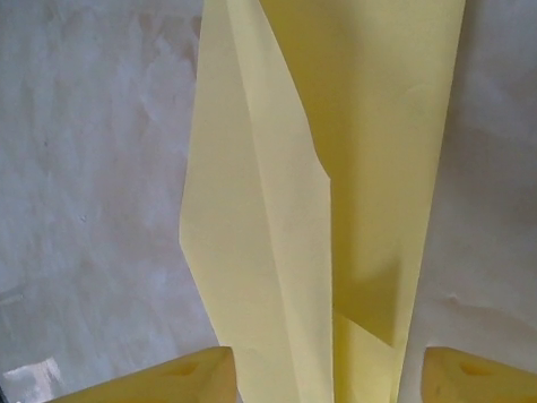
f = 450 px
Distance the end effector must still advance to come level with the paper at (353, 3)?
(A) 12 mm (B) 25 mm (C) 54 mm
=> C
Which way should you move, and how far in each direction, so you point directly at the paper at (353, 3)?
(A) 6 mm to the right, then 69 mm up (B) 6 mm to the right, then 69 mm down
=> A
